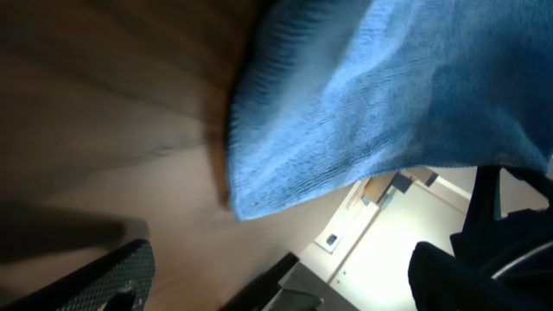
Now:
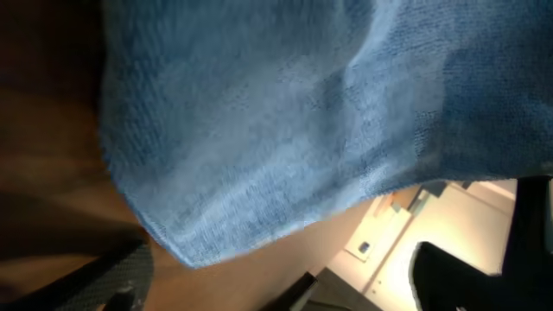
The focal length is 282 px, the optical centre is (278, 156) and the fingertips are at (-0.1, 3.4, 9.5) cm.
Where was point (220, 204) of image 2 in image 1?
[270, 169]
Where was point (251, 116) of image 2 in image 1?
[302, 103]
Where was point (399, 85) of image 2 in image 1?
[399, 88]
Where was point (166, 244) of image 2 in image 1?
[234, 196]
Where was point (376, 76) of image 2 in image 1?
[384, 80]
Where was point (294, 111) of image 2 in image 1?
[327, 103]
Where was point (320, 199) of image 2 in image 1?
[335, 173]
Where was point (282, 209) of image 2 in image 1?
[307, 179]
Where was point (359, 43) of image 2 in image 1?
[374, 56]
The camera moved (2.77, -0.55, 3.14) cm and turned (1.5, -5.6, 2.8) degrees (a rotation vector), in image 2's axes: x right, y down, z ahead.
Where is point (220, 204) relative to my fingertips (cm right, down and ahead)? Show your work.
In image 1: (270, 169)
Lens distortion: small
Without the rotation = (270, 169) rotated by (-1.5, 5.6, -2.8) degrees = (298, 176)
Shift in x = 298 − 220 = 78 px
Pixels from centre = 298 − 278 = 20 px
Depth = (focal length × move right − pixels from centre × move ahead) ÷ shift = (282 × 2.77 − 20 × 3.14) ÷ 78 = (781.14 − 62.8) ÷ 78 = 718.34 ÷ 78 = 9.2 cm
Right of the camera = (x − centre x) × depth ÷ focal length = (220 − 278) × 9.2 ÷ 282 = -1.9 cm
Down from the camera = (y − centre y) × depth ÷ focal length = (204 − 156) × 9.2 ÷ 282 = 1.6 cm
From the fingertips = (right, down, depth) − fingertips = (-1.9, 1.6, 9.2) − (-0.1, 3.4, 9.5) = (-1.8, -1.8, -0.3) cm
If I closed now, would that point be between the fingertips? maybe
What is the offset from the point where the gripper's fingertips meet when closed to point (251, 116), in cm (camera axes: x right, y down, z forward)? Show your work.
In image 1: (302, 103)
Lens distortion: small
Without the rotation = (302, 103) rotated by (-1.5, 5.6, -2.8) degrees = (327, 108)
Shift in x = 327 − 251 = 76 px
Pixels from centre = 327 − 278 = 49 px
Depth = (focal length × move right − pixels from centre × move ahead) ÷ shift = (282 × 2.77 − 49 × 3.14) ÷ 76 = (781.14 − 153.86) ÷ 76 = 627.28 ÷ 76 = 8.3 cm
Right of the camera = (x − centre x) × depth ÷ focal length = (251 − 278) × 8.3 ÷ 282 = -0.8 cm
Down from the camera = (y − centre y) × depth ÷ focal length = (116 − 156) × 8.3 ÷ 282 = -1.2 cm
From the fingertips = (right, down, depth) − fingertips = (-0.8, -1.2, 8.3) − (-0.1, 3.4, 9.5) = (-0.7, -4.6, -1.2) cm
If I closed now, would that point be between the fingertips? no
